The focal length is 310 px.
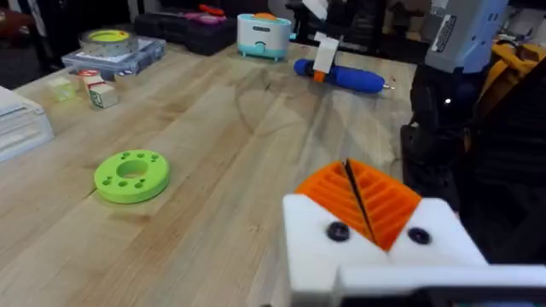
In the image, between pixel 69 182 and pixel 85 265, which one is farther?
pixel 69 182

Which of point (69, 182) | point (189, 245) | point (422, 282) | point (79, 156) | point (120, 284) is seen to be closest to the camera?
point (422, 282)

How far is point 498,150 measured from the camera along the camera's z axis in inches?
43.64

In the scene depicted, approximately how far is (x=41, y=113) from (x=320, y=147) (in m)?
0.41

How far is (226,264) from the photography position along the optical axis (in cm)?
31.8

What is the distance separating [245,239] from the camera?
1.135 feet

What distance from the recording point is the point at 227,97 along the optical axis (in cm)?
61.7

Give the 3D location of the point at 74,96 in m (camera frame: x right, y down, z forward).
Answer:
(-0.357, -0.109, 0.565)

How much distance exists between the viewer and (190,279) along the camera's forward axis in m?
0.30

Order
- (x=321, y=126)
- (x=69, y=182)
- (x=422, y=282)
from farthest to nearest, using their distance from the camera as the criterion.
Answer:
1. (x=321, y=126)
2. (x=69, y=182)
3. (x=422, y=282)

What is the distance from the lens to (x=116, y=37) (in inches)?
27.13

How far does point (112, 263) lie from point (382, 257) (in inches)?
11.49

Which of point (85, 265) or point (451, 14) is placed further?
point (451, 14)

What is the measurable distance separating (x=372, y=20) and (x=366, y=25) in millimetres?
33

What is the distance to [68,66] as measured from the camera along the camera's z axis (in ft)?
2.09

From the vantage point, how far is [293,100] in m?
0.63

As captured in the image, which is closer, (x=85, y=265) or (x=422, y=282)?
(x=422, y=282)

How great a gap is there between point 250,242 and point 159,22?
680mm

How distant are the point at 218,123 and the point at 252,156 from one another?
0.356ft

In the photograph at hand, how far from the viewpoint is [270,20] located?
75.7 centimetres

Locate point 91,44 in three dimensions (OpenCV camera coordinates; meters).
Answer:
(-0.360, -0.225, 0.624)

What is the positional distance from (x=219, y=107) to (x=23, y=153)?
11.88 inches

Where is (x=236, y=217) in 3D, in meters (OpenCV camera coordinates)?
(-0.040, 0.072, 0.371)
